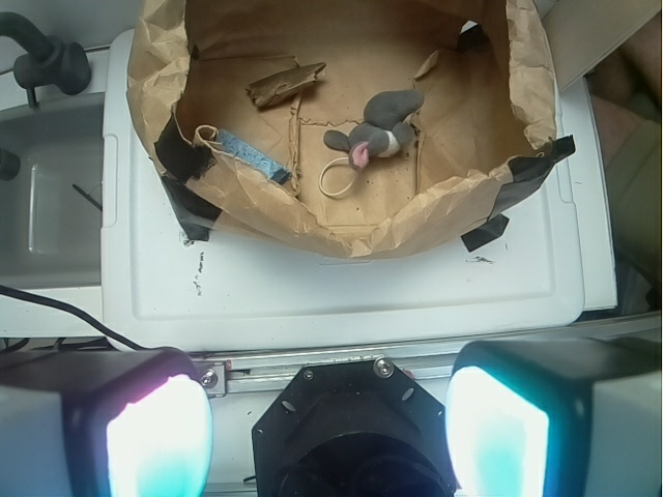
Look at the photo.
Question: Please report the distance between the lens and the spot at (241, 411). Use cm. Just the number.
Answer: 27.8

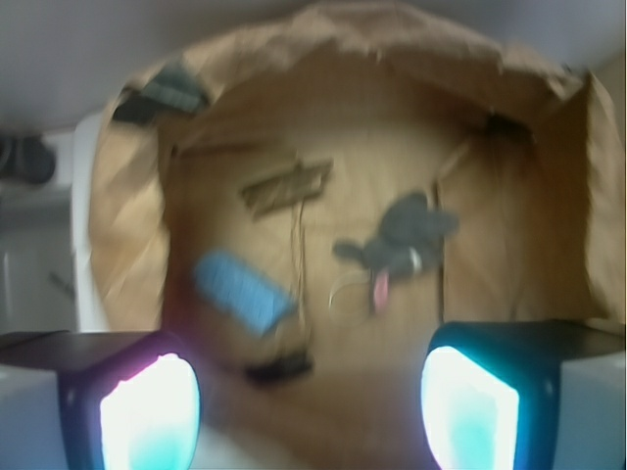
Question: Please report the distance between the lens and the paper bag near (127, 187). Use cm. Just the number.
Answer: 13.9

